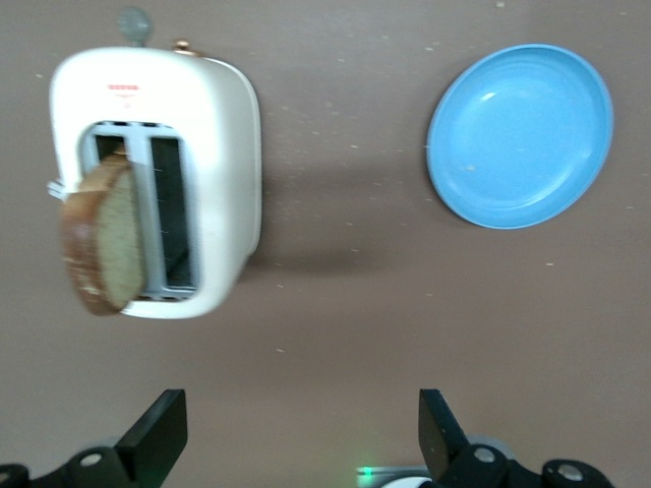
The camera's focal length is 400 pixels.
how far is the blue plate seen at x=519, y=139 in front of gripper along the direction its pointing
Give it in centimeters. About 29.9 cm.
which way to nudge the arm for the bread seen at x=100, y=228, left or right Left.
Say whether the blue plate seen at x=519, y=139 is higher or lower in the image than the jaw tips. Higher.
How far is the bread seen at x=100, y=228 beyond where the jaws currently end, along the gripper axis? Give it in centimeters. About 9.7 cm.
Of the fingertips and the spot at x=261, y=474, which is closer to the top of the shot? The fingertips.
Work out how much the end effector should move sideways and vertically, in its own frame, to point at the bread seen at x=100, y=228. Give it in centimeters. Left by 13.9 cm; up by 6.7 cm.
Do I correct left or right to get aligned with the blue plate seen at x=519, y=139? Right.
